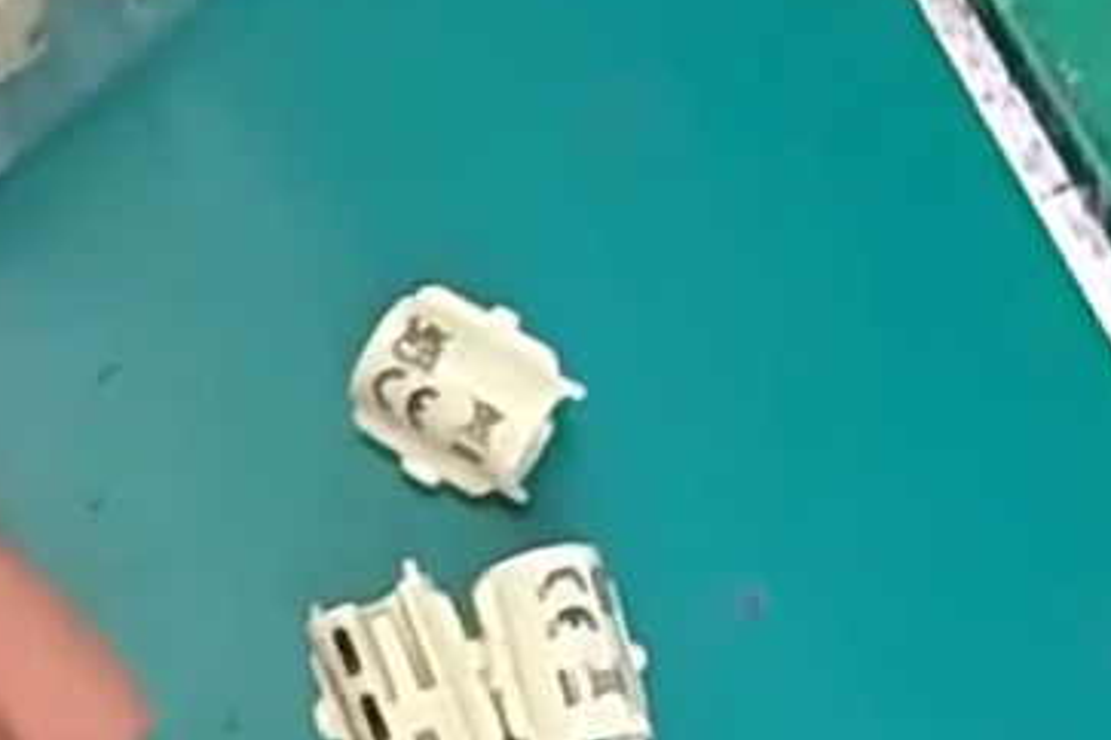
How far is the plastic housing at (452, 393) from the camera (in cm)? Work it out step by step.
Opposite edges: (365, 341), (549, 444)
Actual size ~ 2.4 cm
Size in pixels = sqrt((549 - 365)**2 + (444 - 341)**2) = 211 px
Focal length ~ 2210 px
Depth = focal length * actual size / size in pixels = 2210 * 2.4 / 211 = 25.1 cm
